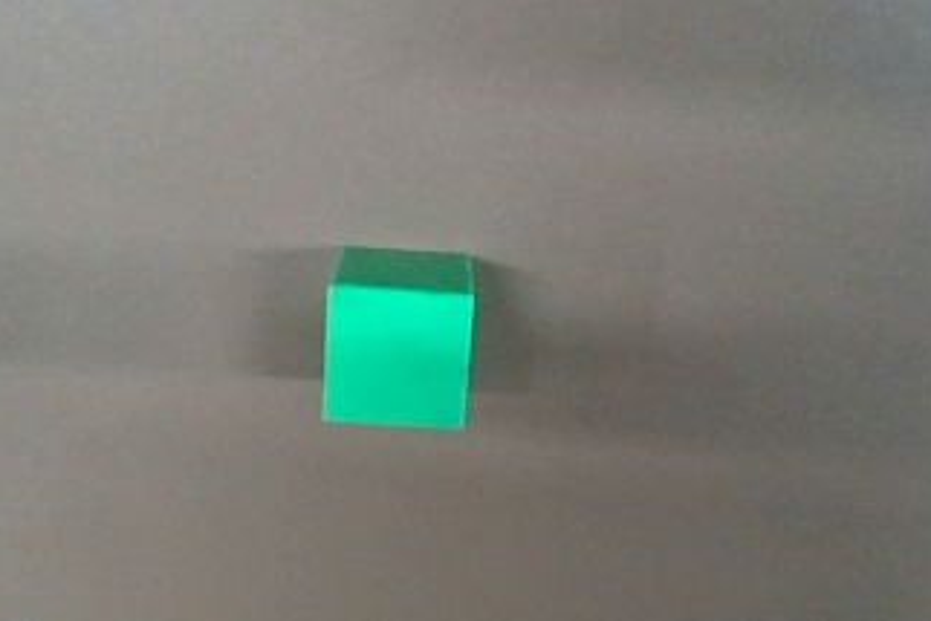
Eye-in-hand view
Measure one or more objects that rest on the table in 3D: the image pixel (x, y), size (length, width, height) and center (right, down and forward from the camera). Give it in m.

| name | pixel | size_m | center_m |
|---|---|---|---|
| green cube | [400, 324] | [0.037, 0.034, 0.037] | [-0.016, 0.004, 0.279] |

